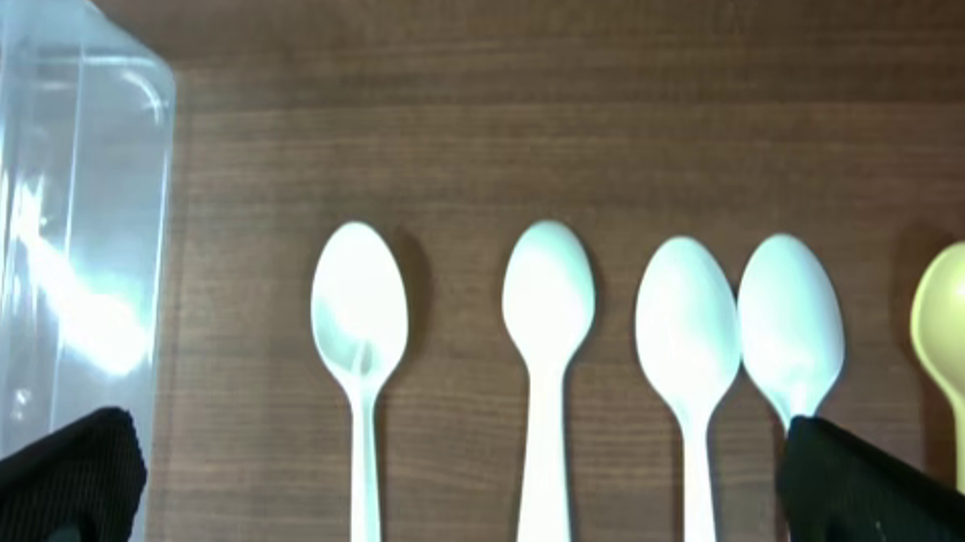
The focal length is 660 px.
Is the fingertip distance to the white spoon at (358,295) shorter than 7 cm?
nope
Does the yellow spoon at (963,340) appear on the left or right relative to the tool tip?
right
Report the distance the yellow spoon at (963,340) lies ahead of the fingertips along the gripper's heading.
roughly 0.117 m
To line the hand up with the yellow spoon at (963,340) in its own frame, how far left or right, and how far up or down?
0.176 m right; 0.068 m down
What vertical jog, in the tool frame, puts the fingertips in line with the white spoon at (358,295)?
0.063 m down
